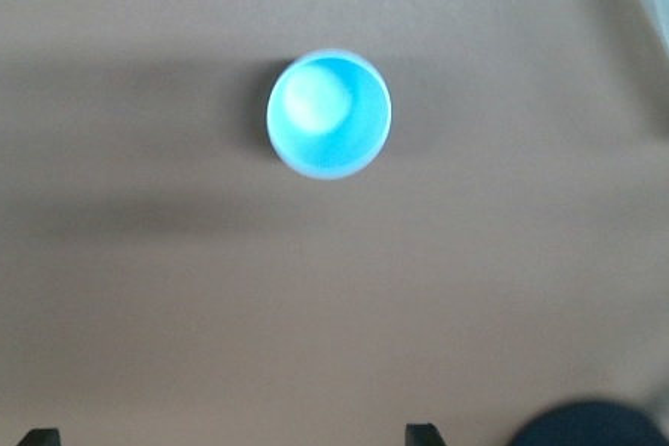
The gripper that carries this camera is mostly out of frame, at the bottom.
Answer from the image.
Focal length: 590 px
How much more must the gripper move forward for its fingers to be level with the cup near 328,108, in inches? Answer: 11.3 in
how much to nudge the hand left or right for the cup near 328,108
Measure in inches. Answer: 2.1 in to the right
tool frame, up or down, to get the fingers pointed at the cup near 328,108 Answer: up
